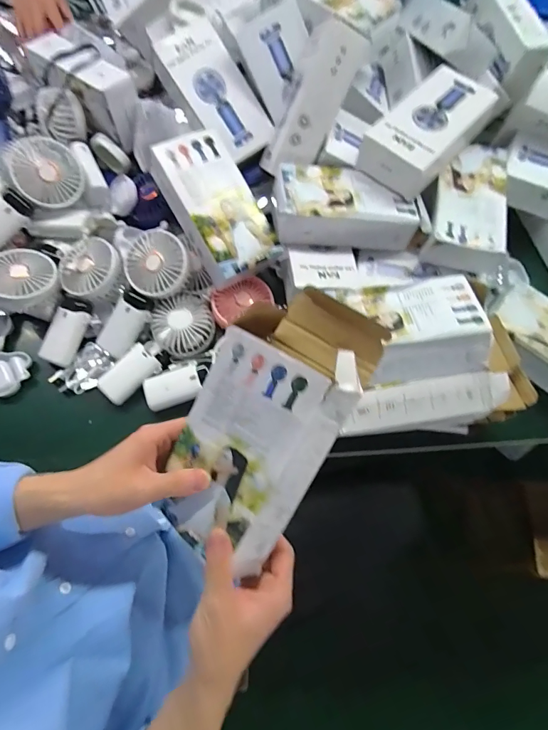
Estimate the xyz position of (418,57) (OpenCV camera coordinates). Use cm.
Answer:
(24.3, -51.5, 66.6)

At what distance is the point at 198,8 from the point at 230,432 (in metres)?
0.685

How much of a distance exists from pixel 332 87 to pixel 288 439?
1.587ft

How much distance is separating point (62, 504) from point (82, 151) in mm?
507

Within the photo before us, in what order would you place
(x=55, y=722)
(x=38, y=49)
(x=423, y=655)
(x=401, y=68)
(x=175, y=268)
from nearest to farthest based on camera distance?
(x=55, y=722) → (x=175, y=268) → (x=38, y=49) → (x=401, y=68) → (x=423, y=655)

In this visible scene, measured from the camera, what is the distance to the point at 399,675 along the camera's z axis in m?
1.105

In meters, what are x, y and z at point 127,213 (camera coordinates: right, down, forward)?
(-0.222, -0.230, 0.602)

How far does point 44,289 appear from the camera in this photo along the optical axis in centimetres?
53.5

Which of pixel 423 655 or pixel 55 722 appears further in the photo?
pixel 423 655

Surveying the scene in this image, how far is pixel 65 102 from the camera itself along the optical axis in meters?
0.583

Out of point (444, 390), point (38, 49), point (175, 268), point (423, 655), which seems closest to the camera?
point (444, 390)

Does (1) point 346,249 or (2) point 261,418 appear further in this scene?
(1) point 346,249

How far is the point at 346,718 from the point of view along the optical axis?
1.076 meters

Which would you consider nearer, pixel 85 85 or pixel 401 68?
pixel 85 85

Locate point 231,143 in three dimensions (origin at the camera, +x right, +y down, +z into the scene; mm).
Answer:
(-66, -344, 616)

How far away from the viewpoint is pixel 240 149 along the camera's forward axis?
62.3 cm

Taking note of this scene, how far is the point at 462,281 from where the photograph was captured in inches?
19.82

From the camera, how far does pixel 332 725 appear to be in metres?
1.071

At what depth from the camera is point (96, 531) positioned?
0.431 meters

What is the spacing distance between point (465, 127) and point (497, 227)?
140 mm

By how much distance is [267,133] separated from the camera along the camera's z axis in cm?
62.9

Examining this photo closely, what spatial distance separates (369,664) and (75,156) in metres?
1.413

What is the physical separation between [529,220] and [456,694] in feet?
3.879
